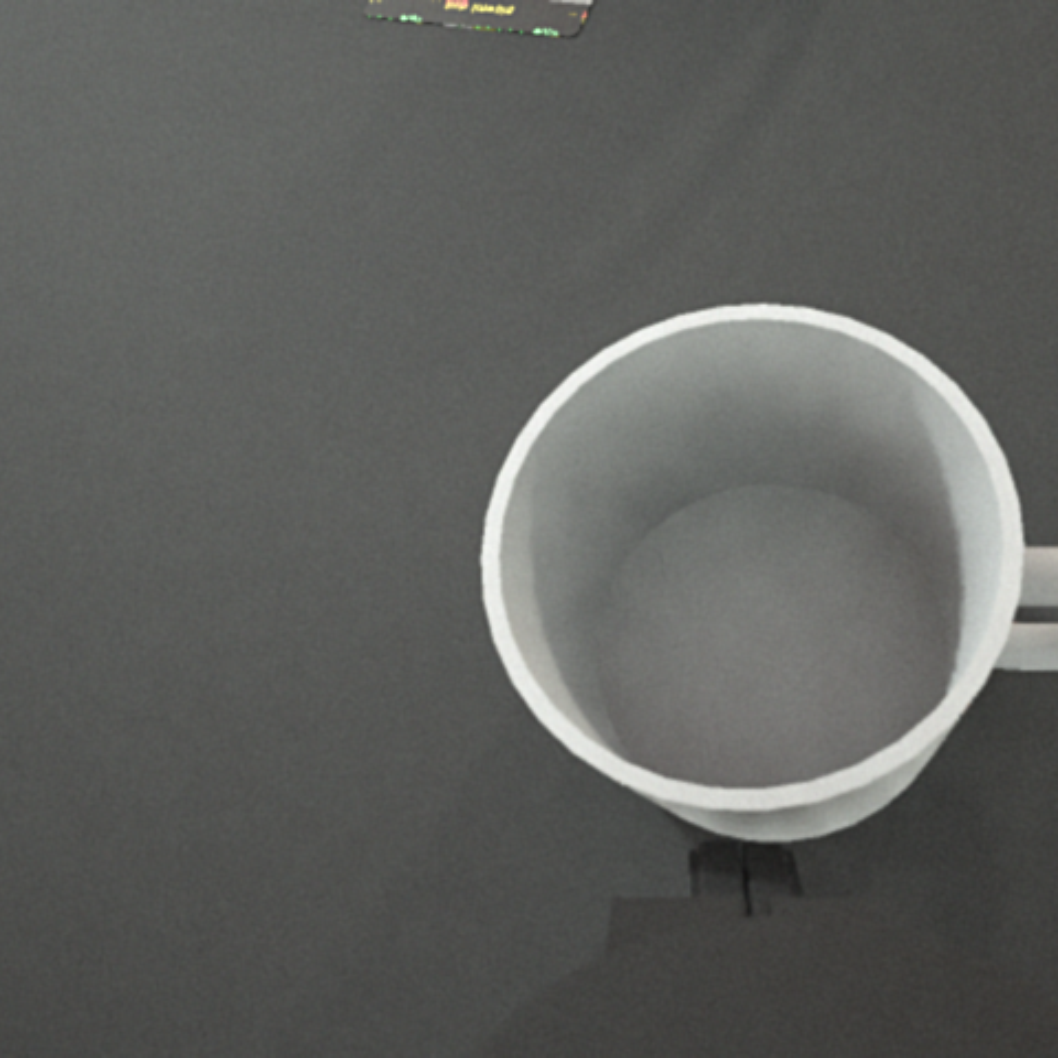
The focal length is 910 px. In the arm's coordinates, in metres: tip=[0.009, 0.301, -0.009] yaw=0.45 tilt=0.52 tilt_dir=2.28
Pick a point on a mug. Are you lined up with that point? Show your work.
Mug: pixel (781, 569)
Going straight down, the gripper lands at: (759, 902)
Offset right in the image ~ 0.008 m
Offset up in the image ~ 0.076 m
Image right, in the arm's axes = (cos(yaw), sin(yaw)) = (cos(0.45), sin(0.45)) = (0.900, 0.435)
Image up, in the arm's axes = (-sin(yaw), cos(yaw)) = (-0.435, 0.900)
Move = offset right * image right + offset up * image up = 0.008 * (0.900, 0.435) + 0.076 * (-0.435, 0.900) = (-0.026, 0.072) m
Target = tip + move = (0.009, 0.301) + (-0.026, 0.072) = (-0.017, 0.373) m
Length of the move = sqrt((-0.026)**2 + 0.072**2) = 0.077 m
Lined up (within 0.02 m)? 0.077 >= 0.02, so no
